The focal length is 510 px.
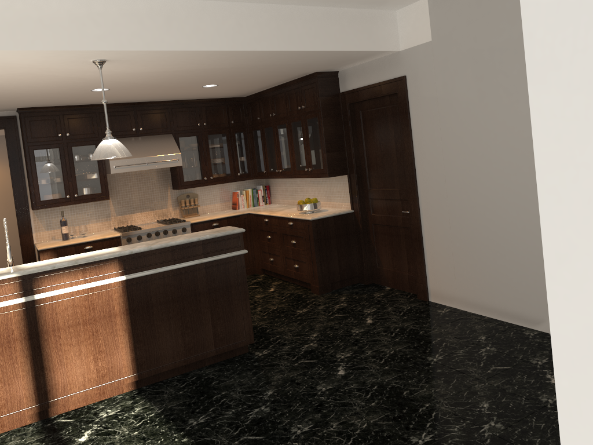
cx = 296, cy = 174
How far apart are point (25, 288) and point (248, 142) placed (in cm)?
452

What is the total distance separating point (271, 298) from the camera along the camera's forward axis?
6.06 metres

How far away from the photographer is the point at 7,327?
11.4 ft

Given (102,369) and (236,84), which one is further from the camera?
(236,84)

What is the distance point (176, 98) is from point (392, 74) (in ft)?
10.1

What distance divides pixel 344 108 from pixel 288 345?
9.47 feet

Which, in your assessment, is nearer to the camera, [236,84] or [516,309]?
[516,309]

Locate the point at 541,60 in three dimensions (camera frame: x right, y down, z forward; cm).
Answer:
(24, -11, 49)

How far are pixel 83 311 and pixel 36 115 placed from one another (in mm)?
3489

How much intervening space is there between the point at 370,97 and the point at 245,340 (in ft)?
9.60

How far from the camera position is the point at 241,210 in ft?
24.9

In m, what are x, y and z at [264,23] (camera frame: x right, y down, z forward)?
(-0.28, -1.31, 4.43)

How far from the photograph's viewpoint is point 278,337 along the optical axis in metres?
4.74

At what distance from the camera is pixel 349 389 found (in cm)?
359

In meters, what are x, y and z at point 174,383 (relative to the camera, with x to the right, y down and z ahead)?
(-0.95, 1.64, 4.00)

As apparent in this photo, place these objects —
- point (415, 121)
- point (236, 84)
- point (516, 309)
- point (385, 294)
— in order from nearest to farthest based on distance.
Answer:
point (516, 309)
point (415, 121)
point (385, 294)
point (236, 84)

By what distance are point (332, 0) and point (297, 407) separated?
3330mm

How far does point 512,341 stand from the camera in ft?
13.3

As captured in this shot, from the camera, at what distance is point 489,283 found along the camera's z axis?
4607 millimetres

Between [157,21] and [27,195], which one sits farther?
[27,195]

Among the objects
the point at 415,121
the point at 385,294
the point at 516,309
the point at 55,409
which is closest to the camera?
the point at 55,409

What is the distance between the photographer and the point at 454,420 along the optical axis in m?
3.05

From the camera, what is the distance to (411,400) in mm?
3342
